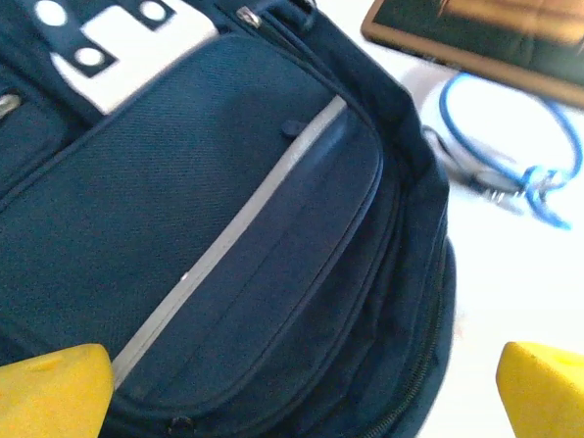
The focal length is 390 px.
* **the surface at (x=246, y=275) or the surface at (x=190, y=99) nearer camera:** the surface at (x=246, y=275)
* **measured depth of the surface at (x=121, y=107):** 8.8 inches
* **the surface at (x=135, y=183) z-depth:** 8.0 inches
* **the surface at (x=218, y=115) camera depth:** 9.6 inches
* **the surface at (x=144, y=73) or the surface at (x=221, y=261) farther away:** the surface at (x=144, y=73)
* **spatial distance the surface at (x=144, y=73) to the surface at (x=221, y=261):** 5.4 inches
